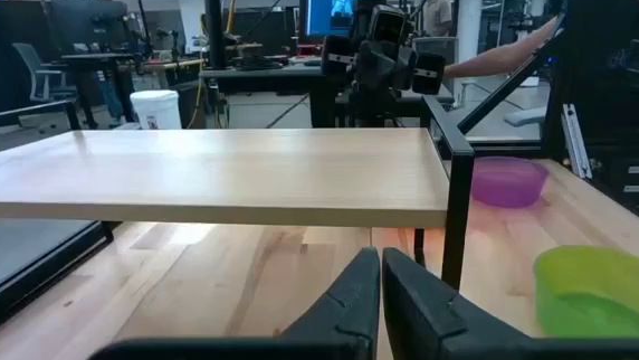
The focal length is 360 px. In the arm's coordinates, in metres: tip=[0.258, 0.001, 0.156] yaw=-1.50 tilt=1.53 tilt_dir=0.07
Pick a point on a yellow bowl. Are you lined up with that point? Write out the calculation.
Yellow bowl: pixel (608, 295)
Spot straight below the gripper: below the picture
Gap right in the picture ≈ 0.230 m
Gap up in the picture ≈ 0.181 m
Picture right, in the arm's axes = (cos(yaw), sin(yaw)) = (cos(-1.50), sin(-1.50)) = (0.071, -0.997)
Picture up, in the arm's axes = (-sin(yaw), cos(yaw)) = (0.997, 0.071)
Move = gap right × picture right + gap up × picture up = 0.230 × (0.071, -0.997) + 0.181 × (0.997, 0.071) = (0.197, -0.216) m
New position = tip + move = (0.258, 0.001) + (0.197, -0.216) = (0.455, -0.215) m
Distance to move = √(0.197² + (-0.216)²) = 0.292 m
Lined up (within 0.02 m)? 0.292 ≥ 0.02, so no
